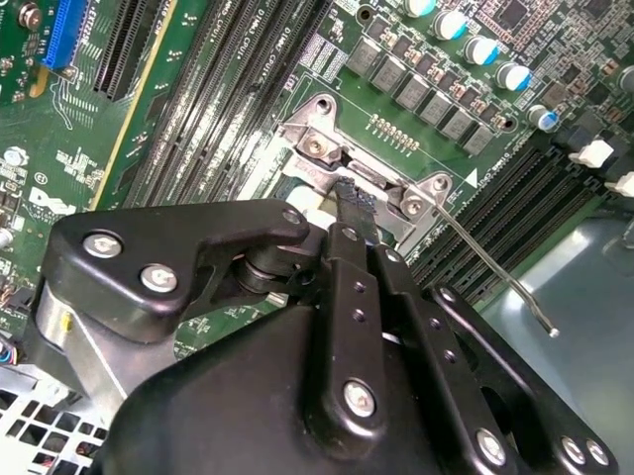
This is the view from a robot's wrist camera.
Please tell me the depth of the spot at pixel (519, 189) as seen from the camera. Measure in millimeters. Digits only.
156
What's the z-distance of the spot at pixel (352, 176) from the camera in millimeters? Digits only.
150
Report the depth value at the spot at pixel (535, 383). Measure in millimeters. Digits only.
97
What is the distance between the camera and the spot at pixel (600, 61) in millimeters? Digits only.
133
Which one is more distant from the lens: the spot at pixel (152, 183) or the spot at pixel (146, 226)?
spot at pixel (152, 183)
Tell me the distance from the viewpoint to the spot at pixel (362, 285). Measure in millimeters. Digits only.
94
